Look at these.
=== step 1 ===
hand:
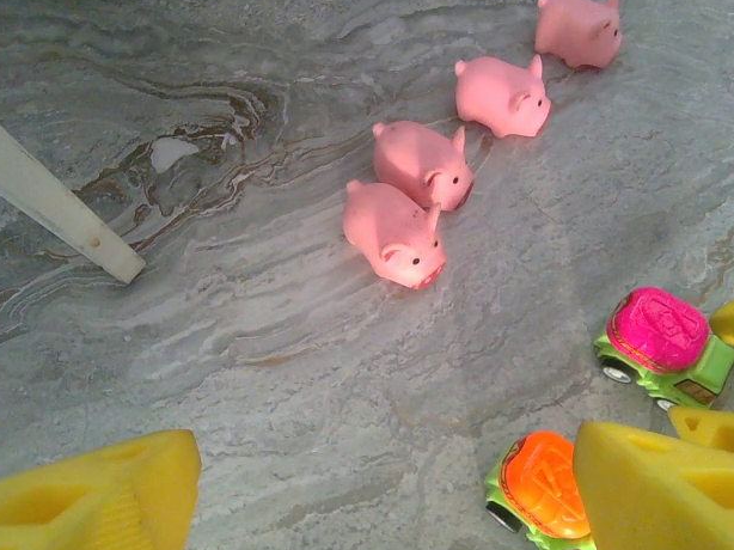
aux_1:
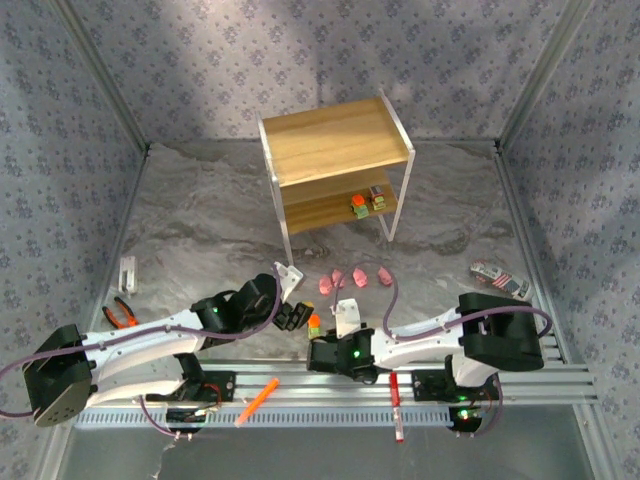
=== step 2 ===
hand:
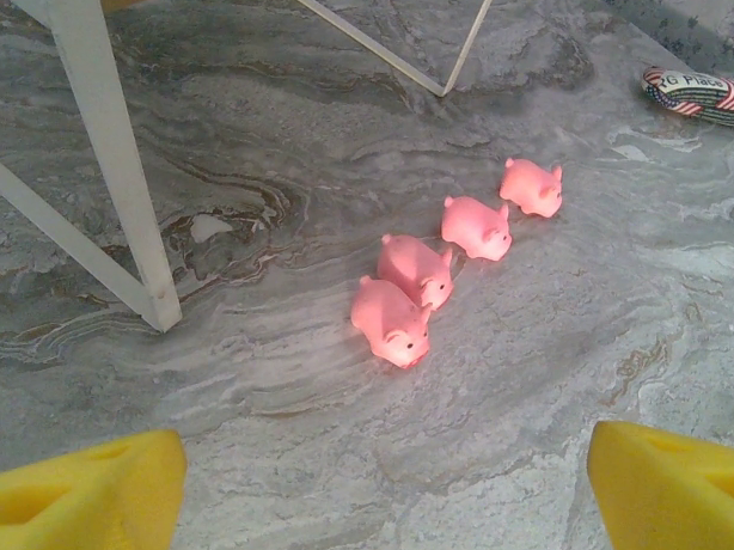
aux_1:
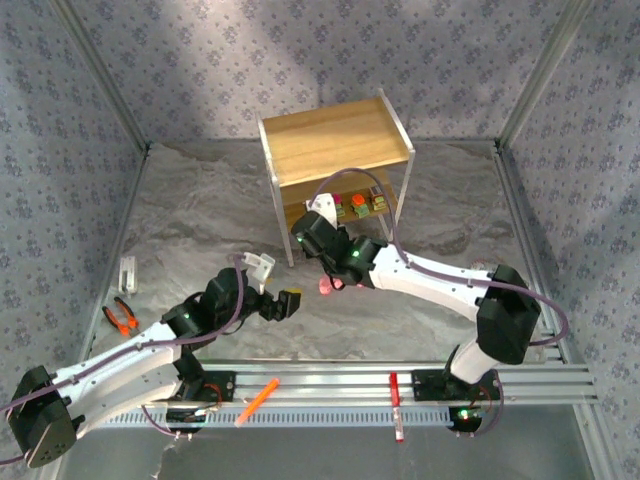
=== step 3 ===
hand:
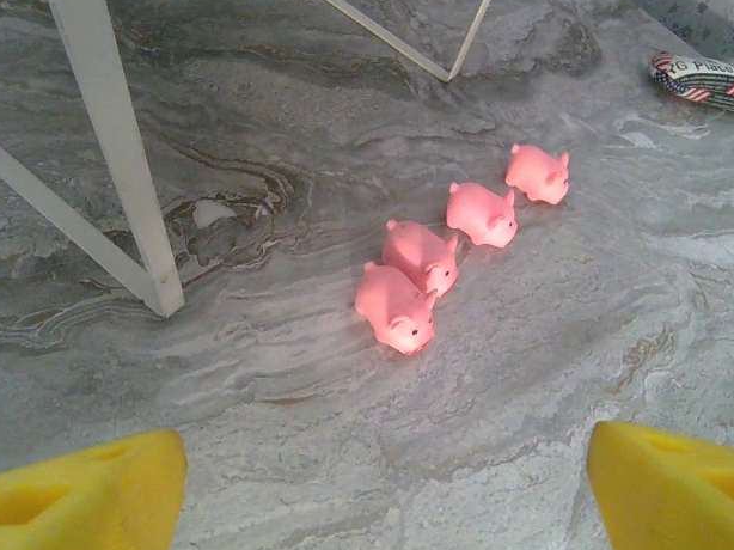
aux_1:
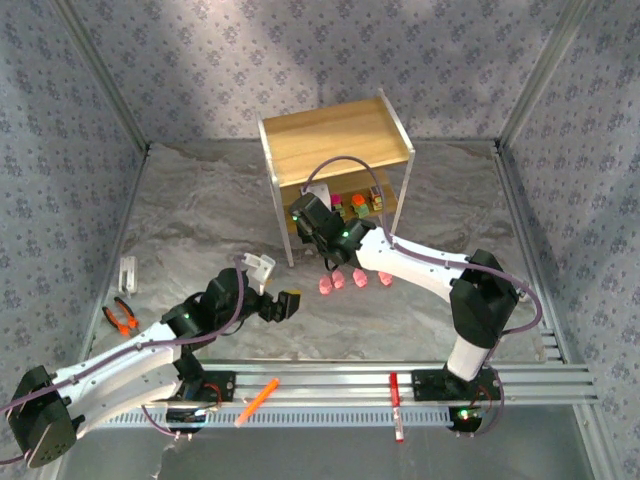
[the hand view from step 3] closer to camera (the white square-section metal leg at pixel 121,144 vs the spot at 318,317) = white square-section metal leg at pixel 121,144
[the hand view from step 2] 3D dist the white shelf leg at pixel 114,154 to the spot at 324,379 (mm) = 141
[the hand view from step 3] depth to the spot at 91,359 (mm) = 207
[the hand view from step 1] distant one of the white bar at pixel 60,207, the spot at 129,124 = spot at 129,124
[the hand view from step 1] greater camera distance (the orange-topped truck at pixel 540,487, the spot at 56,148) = spot at 56,148
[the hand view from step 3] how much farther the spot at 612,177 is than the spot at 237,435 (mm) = 160
